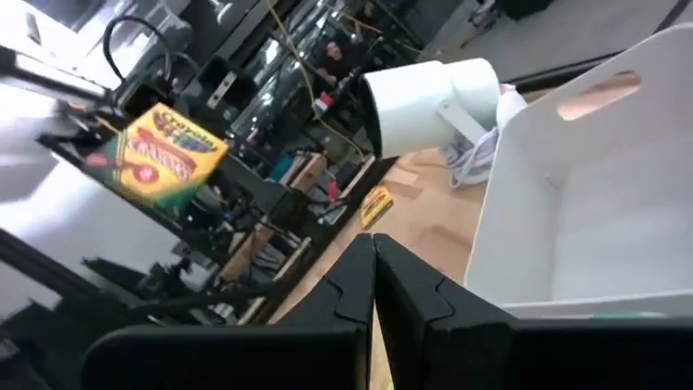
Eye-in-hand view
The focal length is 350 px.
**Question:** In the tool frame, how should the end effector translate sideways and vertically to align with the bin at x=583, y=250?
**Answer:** Right 17.1 cm, down 8.1 cm

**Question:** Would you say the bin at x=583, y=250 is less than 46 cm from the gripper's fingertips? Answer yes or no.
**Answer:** Yes

